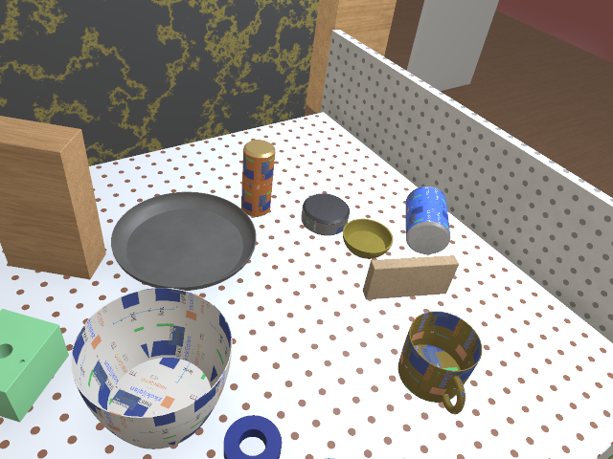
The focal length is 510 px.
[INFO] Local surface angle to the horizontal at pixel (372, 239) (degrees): 1°
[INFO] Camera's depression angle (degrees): 41°
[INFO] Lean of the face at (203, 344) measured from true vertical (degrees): 15°
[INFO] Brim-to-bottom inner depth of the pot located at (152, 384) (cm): 11 cm
